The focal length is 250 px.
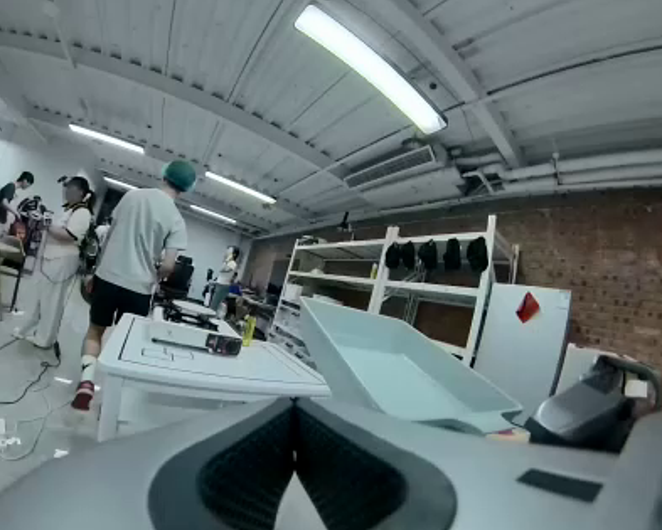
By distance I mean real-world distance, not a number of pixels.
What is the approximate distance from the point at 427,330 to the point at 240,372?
2345 mm

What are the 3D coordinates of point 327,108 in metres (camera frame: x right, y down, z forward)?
(0.007, -1.614, 2.419)

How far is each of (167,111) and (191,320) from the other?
332.0cm

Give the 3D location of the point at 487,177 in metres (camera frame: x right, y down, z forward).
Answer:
(1.534, -0.845, 2.295)

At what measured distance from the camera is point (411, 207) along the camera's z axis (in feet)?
10.749

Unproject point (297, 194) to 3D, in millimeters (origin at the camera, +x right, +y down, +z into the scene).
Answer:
(-615, -1348, 4710)

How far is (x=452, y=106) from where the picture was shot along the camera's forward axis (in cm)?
197.1

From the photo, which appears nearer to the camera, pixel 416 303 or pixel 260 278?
pixel 416 303

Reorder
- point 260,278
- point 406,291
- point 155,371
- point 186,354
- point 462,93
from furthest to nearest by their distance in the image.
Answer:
point 260,278
point 406,291
point 462,93
point 186,354
point 155,371

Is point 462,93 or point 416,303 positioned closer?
point 462,93

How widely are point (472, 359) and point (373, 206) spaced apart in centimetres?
276.5

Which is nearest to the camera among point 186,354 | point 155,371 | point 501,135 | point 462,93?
point 155,371

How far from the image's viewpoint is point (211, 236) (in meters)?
5.783

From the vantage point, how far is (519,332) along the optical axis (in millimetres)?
1525

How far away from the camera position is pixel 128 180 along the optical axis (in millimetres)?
4703

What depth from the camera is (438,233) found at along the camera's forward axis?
2.960 meters

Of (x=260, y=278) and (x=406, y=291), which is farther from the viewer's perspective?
(x=260, y=278)

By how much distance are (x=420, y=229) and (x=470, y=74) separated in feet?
6.197

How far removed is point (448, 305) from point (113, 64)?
434.2cm

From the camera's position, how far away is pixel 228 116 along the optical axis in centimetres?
245.4

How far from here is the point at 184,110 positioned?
2.652 metres

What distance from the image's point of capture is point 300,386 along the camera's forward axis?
870 millimetres

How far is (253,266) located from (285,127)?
4.240 m
